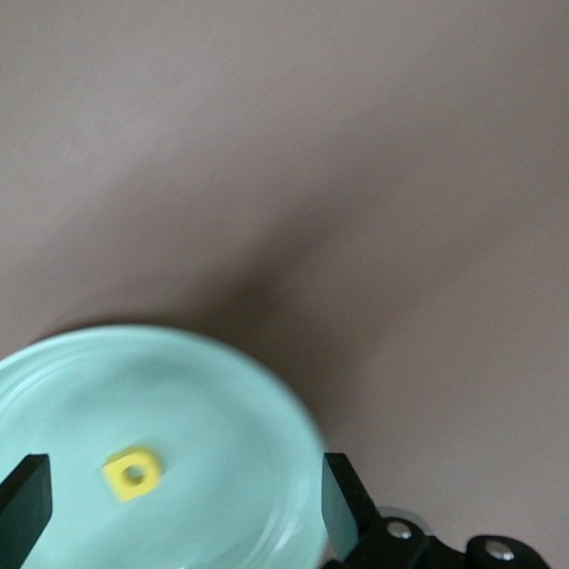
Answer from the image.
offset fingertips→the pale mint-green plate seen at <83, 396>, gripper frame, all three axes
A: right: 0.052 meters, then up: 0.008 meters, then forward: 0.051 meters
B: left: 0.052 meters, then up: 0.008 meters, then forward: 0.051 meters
B: left: 0.052 meters, then up: 0.008 meters, then forward: 0.051 meters
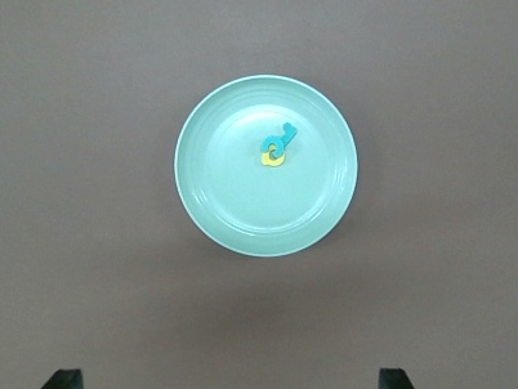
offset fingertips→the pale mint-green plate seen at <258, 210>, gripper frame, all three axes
Right: 0.003 meters, then up: 0.005 meters, then forward: 0.401 meters
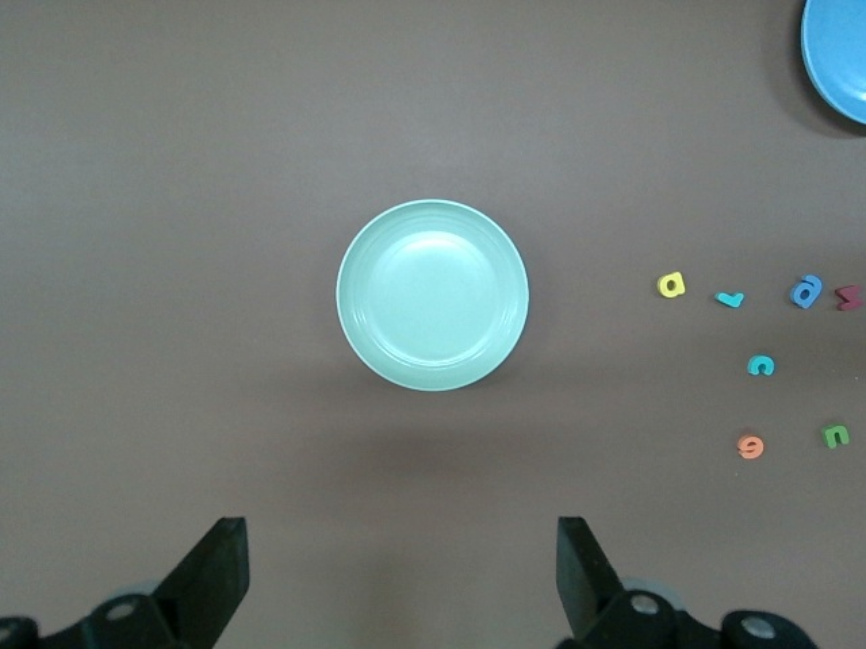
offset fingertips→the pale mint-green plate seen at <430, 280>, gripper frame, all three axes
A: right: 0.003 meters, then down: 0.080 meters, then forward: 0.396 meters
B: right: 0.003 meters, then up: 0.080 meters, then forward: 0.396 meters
B: right: 0.003 meters, then up: 0.080 meters, then forward: 0.396 meters
